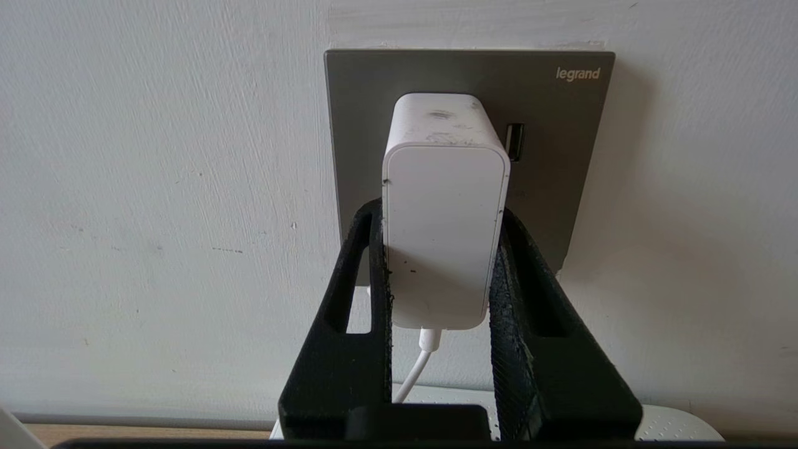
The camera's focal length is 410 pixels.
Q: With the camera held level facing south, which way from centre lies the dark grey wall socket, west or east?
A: West.
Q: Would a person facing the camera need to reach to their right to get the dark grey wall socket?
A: No.
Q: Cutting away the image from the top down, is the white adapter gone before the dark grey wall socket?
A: No.
